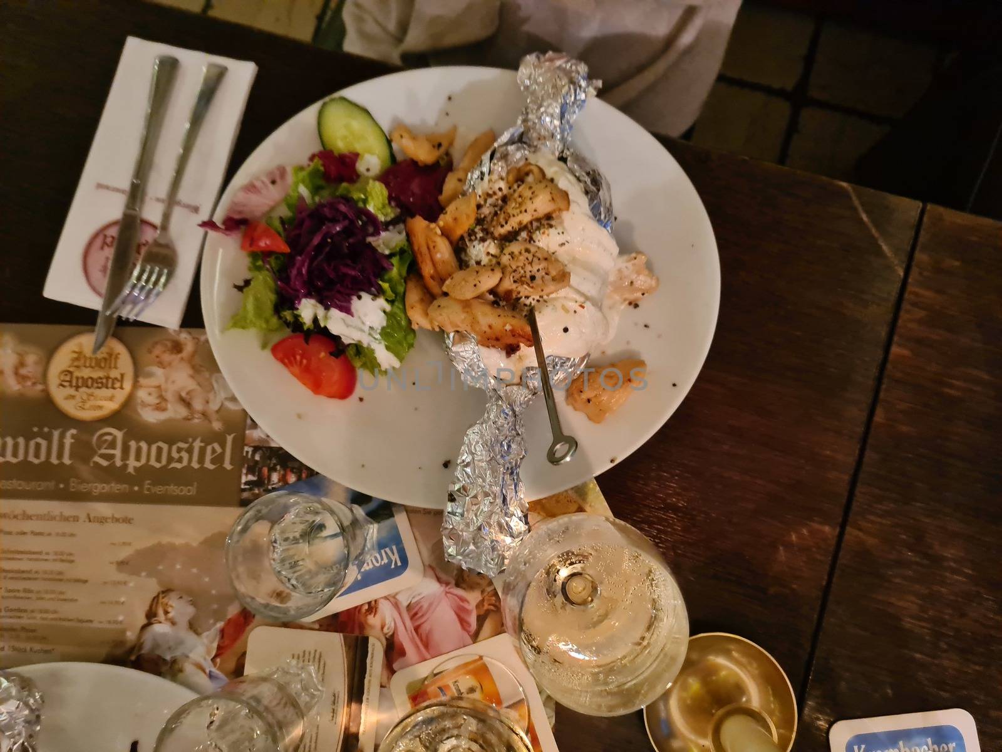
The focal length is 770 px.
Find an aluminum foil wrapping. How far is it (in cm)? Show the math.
Position in the image: (502, 429)
Opposite edges: (474, 569), (562, 56)
Size in the image = √((562 - 474)² + (569 - 56)²) = 520 px
True size ≈ 30.2 cm
Depth = focal length · true size / size in the image = 770 · 30.2 / 520 = 44.7 cm
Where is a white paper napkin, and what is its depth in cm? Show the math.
Position in the image: (119, 165)
Opposite edges: (91, 306), (203, 53)
Size in the image = √((203 - 91)² + (306 - 53)²) = 277 px
True size ≈ 17.5 cm
Depth = focal length · true size / size in the image = 770 · 17.5 / 277 = 48.6 cm
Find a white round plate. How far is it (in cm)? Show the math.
Position in the image: (430, 392)
Opposite edges: (238, 396), (711, 228)
Size in the image = √((711 - 238)² + (396 - 228)²) = 502 px
True size ≈ 30.4 cm
Depth = focal length · true size / size in the image = 770 · 30.4 / 502 = 46.6 cm
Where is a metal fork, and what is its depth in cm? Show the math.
Position in the image: (161, 244)
Opposite edges: (131, 320), (218, 63)
Size in the image = √((218 - 131)² + (320 - 63)²) = 271 px
True size ≈ 16.9 cm
Depth = focal length · true size / size in the image = 770 · 16.9 / 271 = 48.0 cm
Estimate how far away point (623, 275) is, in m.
0.46
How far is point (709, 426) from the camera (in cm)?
47.0
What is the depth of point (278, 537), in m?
0.46
